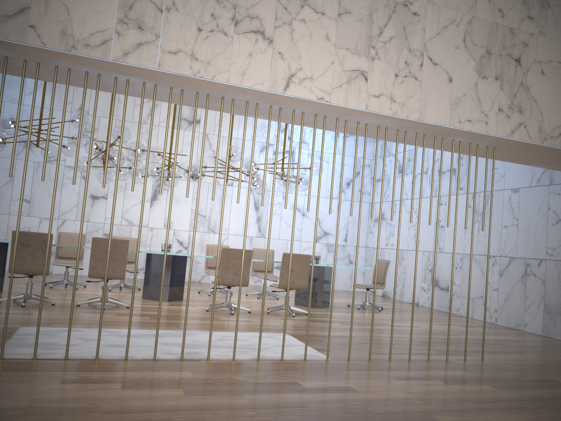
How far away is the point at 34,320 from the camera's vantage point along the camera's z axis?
5.57m

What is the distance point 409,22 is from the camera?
196 inches

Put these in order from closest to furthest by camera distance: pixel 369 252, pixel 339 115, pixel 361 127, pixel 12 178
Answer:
pixel 339 115 < pixel 361 127 < pixel 12 178 < pixel 369 252

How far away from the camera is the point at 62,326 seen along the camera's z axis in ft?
17.7

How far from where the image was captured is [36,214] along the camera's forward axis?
11.0 metres

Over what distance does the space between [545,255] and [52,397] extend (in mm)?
7700

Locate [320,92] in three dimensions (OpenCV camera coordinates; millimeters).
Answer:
(378, -1117, 4618)

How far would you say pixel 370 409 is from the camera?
3.48m

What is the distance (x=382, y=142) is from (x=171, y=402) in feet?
37.1

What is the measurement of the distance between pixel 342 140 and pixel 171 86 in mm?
9472

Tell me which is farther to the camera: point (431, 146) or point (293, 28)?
point (431, 146)

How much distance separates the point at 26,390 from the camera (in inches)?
128

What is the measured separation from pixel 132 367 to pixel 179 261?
4379 mm

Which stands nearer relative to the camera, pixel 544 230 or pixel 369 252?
pixel 544 230

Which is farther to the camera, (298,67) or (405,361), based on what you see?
(405,361)

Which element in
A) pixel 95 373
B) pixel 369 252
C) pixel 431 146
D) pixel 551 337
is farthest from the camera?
pixel 369 252

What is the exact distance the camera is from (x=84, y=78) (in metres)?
4.56

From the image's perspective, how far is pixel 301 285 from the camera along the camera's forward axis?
785cm

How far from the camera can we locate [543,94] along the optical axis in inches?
218

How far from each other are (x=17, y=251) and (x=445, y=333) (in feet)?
20.4

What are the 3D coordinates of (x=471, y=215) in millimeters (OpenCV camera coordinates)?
(3872, 106, 9852)

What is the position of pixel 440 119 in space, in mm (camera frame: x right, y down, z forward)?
(1663, -950, 5060)

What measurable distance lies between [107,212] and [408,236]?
726cm
